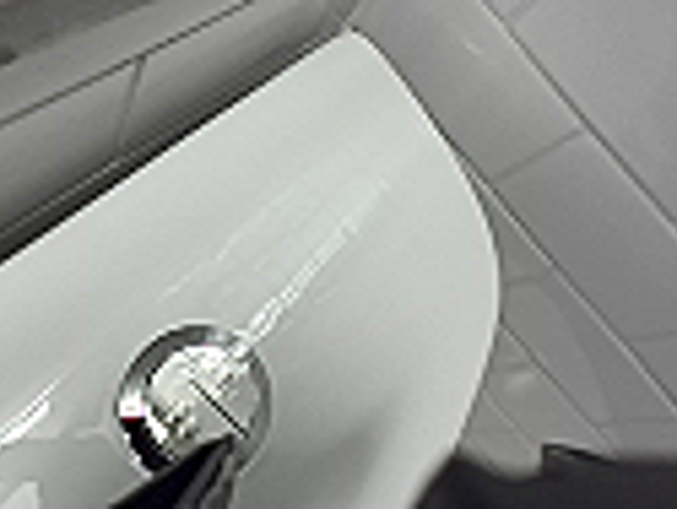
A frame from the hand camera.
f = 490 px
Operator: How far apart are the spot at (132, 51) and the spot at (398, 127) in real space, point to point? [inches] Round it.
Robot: around 7 inches
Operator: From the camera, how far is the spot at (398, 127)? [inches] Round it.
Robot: around 12 inches
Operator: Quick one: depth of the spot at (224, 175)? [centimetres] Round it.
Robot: around 24 centimetres
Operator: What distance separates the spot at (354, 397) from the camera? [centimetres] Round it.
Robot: around 24 centimetres
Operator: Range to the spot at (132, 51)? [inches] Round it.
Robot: around 7 inches
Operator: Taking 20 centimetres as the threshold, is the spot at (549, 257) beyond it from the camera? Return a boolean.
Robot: true
